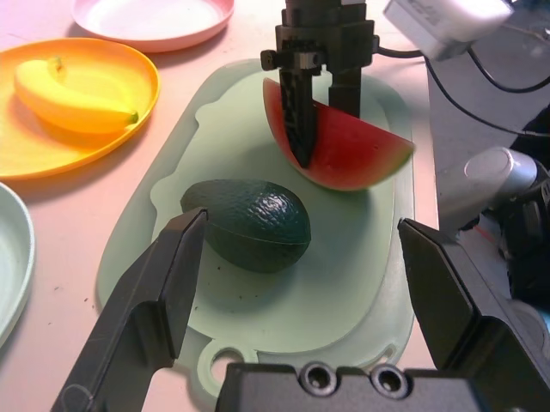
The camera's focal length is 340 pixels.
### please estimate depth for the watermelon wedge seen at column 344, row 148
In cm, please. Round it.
Roughly 23 centimeters.

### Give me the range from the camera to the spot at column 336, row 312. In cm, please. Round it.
22 centimeters, roughly.

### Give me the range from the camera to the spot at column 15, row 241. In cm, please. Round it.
I'd say 24 centimeters.

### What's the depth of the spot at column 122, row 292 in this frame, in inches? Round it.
It's 3 inches away.

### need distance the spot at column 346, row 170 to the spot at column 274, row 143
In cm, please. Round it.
It's about 9 centimeters.

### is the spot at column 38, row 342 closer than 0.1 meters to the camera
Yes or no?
No

